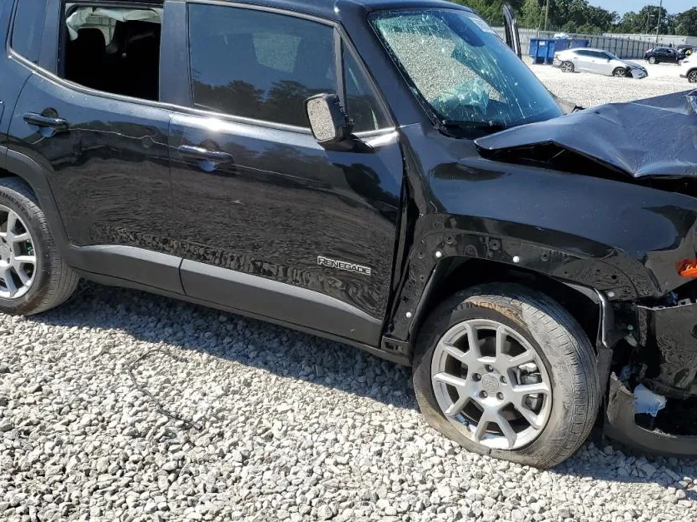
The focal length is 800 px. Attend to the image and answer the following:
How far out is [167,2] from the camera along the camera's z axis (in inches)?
165

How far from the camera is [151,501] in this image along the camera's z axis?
3.25m

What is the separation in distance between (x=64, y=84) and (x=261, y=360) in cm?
190

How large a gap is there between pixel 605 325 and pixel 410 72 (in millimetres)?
1466

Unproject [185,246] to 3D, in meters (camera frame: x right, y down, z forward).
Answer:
(-0.85, -0.08, 4.20)

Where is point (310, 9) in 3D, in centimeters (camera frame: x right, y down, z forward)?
(-18, -121, 382)

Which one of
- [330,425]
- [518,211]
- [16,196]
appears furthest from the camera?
[16,196]

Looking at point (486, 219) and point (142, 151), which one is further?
point (142, 151)

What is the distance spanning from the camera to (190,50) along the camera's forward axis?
411 cm

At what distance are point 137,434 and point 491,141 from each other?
2.09 meters

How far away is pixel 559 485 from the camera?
11.2 feet

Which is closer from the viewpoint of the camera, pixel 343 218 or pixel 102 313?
pixel 343 218

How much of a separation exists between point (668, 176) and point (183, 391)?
255cm

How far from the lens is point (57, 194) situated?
454cm

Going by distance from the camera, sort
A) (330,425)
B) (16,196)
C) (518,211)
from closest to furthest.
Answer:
(518,211) < (330,425) < (16,196)

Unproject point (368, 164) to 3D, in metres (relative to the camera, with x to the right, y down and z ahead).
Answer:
(0.09, -0.44, 3.59)

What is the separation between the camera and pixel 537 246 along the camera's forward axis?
10.6 ft

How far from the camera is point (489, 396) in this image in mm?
3528

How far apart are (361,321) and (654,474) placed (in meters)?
1.49

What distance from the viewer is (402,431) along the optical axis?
382 centimetres

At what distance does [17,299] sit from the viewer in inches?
190

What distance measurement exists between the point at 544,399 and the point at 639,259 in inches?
29.4
